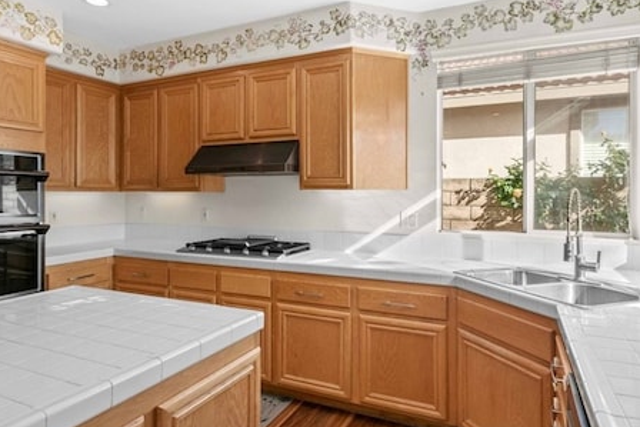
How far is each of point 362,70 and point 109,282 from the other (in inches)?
96.5

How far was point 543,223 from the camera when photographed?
9.16 ft

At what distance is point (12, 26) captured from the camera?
265 cm

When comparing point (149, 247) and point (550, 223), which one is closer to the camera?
point (550, 223)

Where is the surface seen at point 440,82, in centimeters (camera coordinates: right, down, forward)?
(82, -89, 294)

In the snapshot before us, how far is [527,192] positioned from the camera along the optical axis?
2809mm

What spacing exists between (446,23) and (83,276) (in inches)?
122

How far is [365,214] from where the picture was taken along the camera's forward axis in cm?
317

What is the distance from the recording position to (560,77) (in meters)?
2.66

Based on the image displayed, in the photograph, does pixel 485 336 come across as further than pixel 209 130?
No

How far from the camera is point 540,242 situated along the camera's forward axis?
105 inches

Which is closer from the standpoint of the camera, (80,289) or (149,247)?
(80,289)

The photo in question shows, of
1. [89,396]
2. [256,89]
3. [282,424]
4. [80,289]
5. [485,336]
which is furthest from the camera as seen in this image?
[256,89]

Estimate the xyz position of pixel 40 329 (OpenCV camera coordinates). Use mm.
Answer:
(-809, 333, 1277)

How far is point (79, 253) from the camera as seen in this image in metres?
3.14

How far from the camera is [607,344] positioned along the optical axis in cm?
126

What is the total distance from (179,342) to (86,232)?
3.07m

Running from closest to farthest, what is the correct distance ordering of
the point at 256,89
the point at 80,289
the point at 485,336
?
the point at 80,289 → the point at 485,336 → the point at 256,89

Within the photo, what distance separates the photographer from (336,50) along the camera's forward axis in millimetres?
2845

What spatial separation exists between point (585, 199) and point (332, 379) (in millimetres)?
1879

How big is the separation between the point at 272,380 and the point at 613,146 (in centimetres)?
252

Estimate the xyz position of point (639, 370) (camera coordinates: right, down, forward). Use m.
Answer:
(0.76, 0.37, 1.07)

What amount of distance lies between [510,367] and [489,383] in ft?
0.65
